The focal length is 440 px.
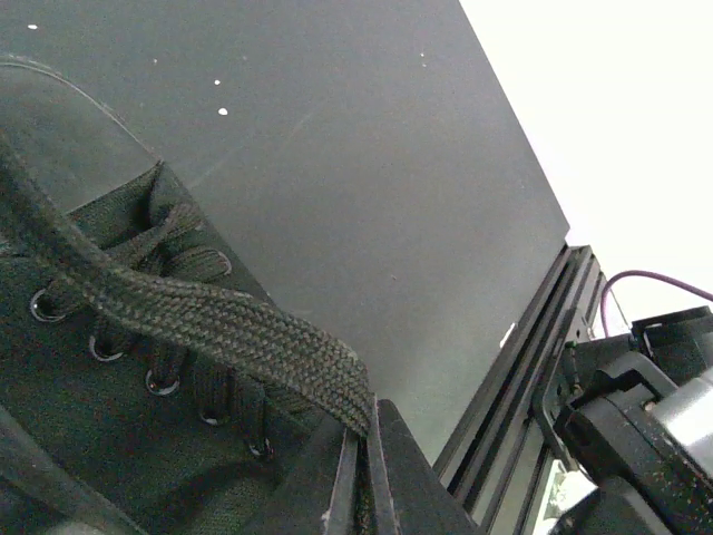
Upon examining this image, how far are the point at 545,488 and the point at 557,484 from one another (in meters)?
0.019

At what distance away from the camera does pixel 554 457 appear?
0.355 m

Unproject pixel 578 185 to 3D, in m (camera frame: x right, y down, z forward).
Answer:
(0.328, -0.127, 0.643)

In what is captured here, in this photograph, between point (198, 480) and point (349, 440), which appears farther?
point (198, 480)

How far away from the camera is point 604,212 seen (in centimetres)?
64.0

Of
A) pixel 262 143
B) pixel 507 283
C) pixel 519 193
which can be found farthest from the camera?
pixel 519 193

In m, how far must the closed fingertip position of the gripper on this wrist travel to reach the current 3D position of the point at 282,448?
0.031

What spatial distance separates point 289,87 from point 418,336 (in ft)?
0.575

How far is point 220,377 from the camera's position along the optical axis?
11.4 centimetres

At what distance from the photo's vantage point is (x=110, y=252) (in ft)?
0.369

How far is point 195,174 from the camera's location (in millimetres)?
198

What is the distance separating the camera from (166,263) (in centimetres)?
12.3

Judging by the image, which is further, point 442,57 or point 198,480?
point 442,57

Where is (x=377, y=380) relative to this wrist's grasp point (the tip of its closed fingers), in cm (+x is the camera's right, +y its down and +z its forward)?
(1.0, 2.7, 14.6)

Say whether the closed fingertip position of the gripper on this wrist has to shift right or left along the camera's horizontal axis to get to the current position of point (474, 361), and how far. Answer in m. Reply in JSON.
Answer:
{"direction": "right", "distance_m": 0.086}

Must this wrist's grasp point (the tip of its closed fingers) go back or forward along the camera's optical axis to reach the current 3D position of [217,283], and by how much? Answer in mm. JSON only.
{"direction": "forward", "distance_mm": 36}

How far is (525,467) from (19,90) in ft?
1.153

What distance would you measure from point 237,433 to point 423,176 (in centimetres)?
28.4

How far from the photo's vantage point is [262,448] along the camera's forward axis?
11.5 centimetres

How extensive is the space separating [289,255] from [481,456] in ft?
0.626

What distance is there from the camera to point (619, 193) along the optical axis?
61.9 centimetres

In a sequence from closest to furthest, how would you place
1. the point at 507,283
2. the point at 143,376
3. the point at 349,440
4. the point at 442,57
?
1. the point at 349,440
2. the point at 143,376
3. the point at 507,283
4. the point at 442,57

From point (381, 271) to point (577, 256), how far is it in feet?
1.566

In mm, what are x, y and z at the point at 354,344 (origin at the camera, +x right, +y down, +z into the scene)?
(-2, 40, 238)

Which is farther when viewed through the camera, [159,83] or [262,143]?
[262,143]

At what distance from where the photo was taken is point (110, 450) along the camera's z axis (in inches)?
4.32

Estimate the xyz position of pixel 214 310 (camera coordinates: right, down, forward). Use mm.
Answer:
(-26, 7, 78)
